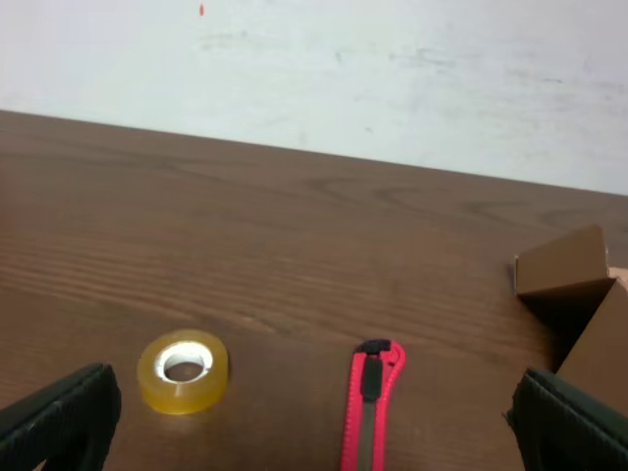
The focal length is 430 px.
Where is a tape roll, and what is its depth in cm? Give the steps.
Pixel: (185, 345)
Edges: (137, 372), (227, 372)
Apparent size = 227 − 137 = 90 px
Actual size ≈ 5.6 cm
Distance = focal length × actual size ÷ apparent size = 430 × 5.6 ÷ 90 = 26.8 cm
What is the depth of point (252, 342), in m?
0.319
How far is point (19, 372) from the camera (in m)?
0.278
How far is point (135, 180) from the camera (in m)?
0.505
